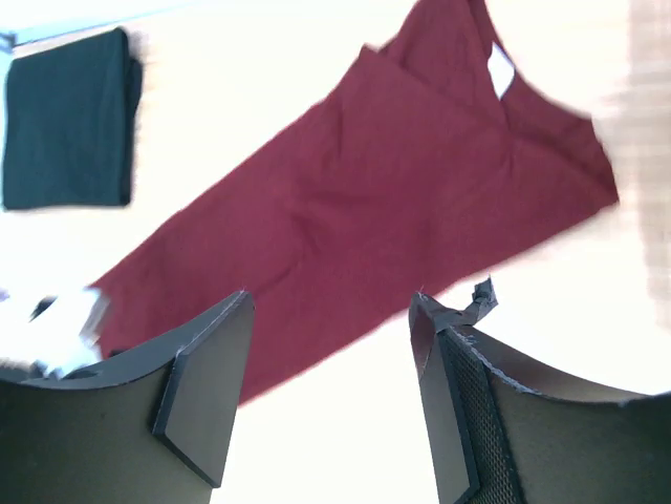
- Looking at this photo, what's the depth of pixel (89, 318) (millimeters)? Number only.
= 336
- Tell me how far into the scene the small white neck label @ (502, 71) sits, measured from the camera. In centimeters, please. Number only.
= 35.3
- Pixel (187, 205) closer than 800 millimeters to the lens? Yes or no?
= Yes.
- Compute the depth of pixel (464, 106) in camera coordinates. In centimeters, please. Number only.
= 36.5
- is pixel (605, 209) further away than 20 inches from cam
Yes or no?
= No.
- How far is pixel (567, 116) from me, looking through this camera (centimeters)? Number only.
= 33.4
